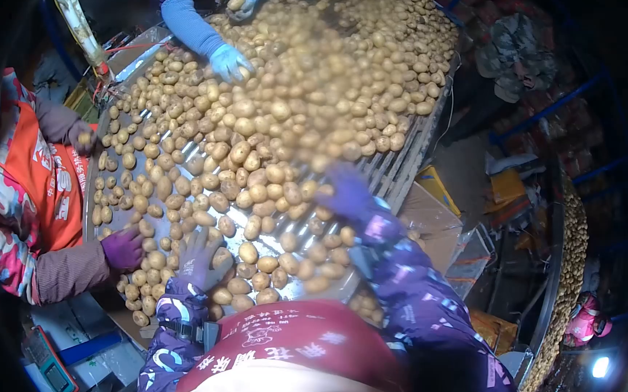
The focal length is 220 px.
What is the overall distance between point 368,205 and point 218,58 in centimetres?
49.9

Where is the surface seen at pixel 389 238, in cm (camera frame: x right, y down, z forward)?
(13.5, 7.6, 38.1)

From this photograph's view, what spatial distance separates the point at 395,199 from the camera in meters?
0.574

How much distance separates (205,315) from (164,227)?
0.878ft

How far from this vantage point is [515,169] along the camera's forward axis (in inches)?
63.74

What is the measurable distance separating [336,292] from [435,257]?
44.3 cm

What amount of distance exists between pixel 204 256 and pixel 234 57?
47.2 cm

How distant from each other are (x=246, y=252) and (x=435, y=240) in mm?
609

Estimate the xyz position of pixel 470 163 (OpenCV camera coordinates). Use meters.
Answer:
(1.253, -0.256, 1.460)

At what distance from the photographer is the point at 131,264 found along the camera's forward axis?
0.374 metres

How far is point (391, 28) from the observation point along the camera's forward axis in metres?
0.629

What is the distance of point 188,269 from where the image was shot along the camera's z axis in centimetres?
38.6

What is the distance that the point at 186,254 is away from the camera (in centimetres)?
41.6

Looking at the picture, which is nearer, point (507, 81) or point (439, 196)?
point (439, 196)

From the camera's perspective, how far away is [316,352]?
190 mm

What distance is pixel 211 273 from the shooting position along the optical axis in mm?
402

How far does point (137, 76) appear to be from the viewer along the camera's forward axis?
0.491 m

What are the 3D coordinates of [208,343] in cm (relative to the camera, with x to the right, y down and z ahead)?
(-19.5, 26.9, 31.0)

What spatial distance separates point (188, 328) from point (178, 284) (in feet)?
0.281
